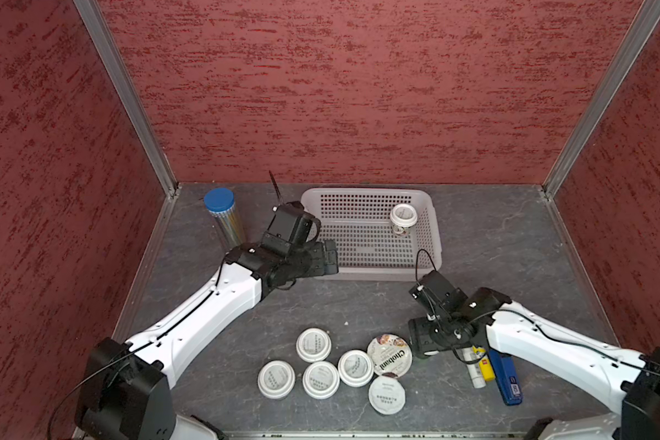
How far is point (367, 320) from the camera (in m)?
0.952
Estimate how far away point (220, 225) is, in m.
0.961
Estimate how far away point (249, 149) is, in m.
1.171
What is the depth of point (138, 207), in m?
1.101
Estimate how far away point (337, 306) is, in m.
0.979
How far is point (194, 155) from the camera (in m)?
1.185
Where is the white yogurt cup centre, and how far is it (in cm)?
(356, 367), 82.0 cm
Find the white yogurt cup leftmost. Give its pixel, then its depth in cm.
(276, 379), 80.1 cm
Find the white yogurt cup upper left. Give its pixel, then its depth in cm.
(312, 345), 84.6 cm
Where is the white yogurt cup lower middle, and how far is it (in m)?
(320, 379), 0.800 m
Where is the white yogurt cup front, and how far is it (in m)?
(385, 395), 0.782 m
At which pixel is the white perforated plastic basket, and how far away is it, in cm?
(359, 221), 113.0 cm
